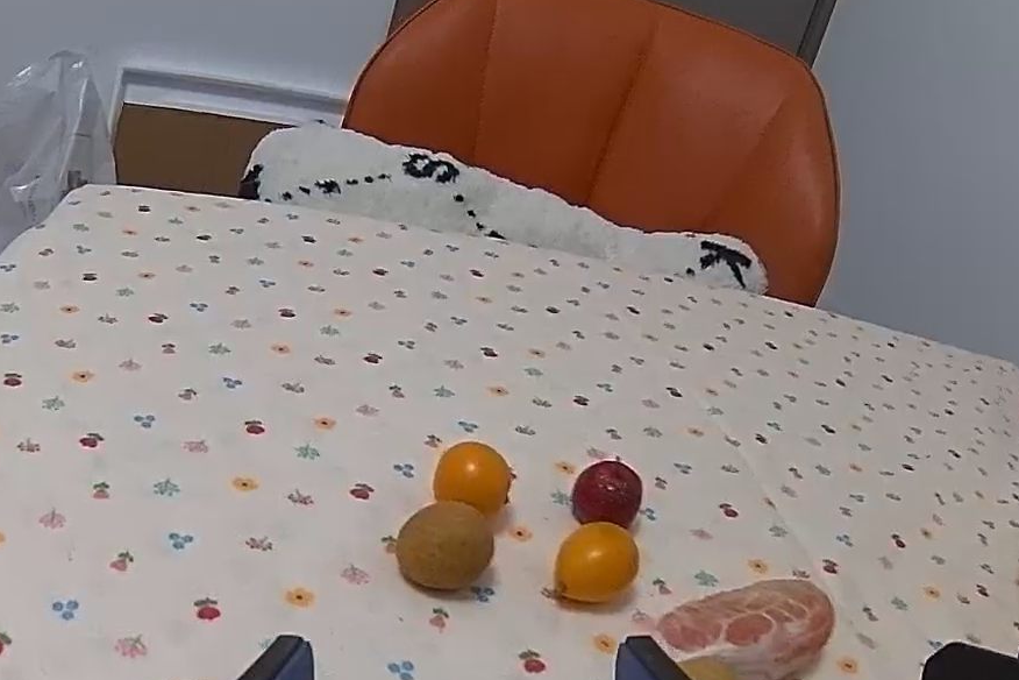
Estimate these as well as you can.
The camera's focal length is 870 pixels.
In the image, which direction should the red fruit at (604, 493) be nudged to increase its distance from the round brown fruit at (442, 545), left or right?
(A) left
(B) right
B
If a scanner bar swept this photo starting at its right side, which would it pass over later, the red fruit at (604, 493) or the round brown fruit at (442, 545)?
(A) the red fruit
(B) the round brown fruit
B
